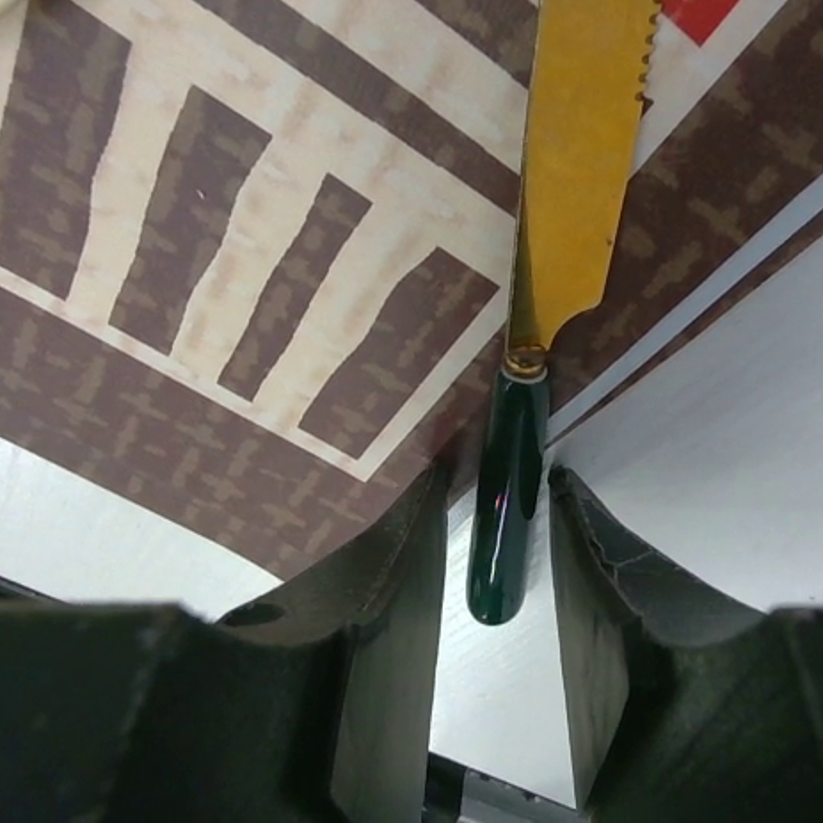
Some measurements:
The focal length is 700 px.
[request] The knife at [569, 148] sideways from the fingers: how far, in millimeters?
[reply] About 11 millimeters to the right.
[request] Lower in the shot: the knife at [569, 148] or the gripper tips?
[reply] The gripper tips are lower in the shot.
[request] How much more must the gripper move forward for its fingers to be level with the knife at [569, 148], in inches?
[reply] Roughly 0.3 inches.
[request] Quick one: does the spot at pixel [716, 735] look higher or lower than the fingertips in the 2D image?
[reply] In the 2D image, the spot at pixel [716, 735] appears lower than the fingertips.
